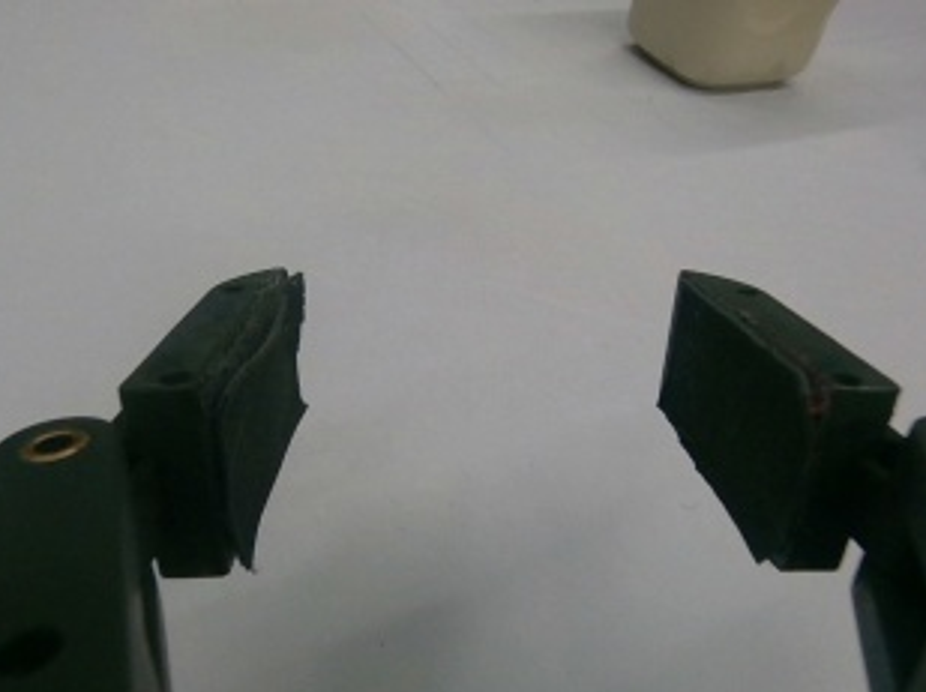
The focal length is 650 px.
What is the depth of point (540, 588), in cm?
13.5
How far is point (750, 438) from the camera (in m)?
0.09
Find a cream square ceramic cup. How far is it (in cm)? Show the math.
Location: (729, 43)
Endpoints: (639, 44), (816, 44)
Size in pixels = 816 - 639 = 177 px
Actual size ≈ 8.8 cm
Distance from the camera = focal length × actual size / size in pixels = 650 × 8.8 / 177 = 32.3 cm
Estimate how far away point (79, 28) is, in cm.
31.8
